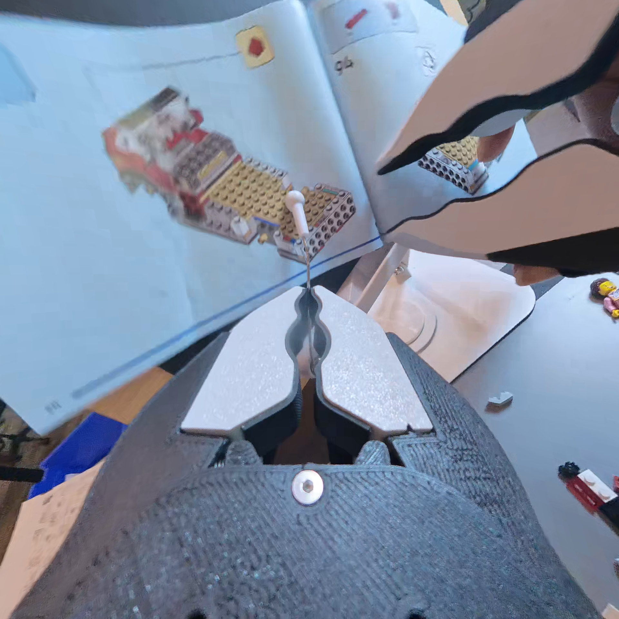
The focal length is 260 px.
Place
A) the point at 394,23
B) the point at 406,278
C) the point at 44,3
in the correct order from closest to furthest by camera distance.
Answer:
the point at 44,3 < the point at 394,23 < the point at 406,278

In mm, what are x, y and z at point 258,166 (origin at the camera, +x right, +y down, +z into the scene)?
(-26, -74, 134)

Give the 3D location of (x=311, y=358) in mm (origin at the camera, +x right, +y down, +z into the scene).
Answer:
(1, 30, 158)

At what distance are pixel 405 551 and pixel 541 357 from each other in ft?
0.833

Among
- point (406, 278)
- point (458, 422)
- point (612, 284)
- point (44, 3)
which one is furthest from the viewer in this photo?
point (406, 278)

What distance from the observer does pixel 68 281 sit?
4.57 inches

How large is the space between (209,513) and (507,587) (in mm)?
48

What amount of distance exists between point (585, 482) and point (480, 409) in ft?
0.226

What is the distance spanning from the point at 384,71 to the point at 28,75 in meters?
0.162

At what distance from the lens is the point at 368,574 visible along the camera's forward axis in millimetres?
40

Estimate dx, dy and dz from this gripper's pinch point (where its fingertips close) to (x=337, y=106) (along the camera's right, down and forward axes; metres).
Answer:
(0.016, -0.104, 0.001)

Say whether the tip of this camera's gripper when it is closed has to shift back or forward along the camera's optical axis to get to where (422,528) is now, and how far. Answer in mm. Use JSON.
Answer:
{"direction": "back", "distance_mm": 100}

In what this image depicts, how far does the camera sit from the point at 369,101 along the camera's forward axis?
14.3cm

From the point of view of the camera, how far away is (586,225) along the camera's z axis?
7.9cm

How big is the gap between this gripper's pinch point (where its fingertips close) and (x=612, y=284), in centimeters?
25.4

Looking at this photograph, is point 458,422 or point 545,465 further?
point 545,465

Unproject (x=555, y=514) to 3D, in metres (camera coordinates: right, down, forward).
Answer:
(0.163, 0.136, 0.172)

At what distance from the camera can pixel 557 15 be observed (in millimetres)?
73

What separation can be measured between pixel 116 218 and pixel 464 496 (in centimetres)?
15.8

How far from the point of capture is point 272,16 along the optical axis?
0.130 m

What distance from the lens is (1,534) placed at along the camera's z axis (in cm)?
214.6

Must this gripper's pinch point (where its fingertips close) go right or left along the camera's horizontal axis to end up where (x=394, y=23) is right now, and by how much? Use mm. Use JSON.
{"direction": "right", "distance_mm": 48}

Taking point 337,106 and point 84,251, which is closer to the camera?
point 84,251

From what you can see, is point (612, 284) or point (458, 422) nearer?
point (458, 422)

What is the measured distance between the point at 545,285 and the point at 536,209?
0.718 ft

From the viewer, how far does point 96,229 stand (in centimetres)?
11.7

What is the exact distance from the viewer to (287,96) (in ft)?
0.445
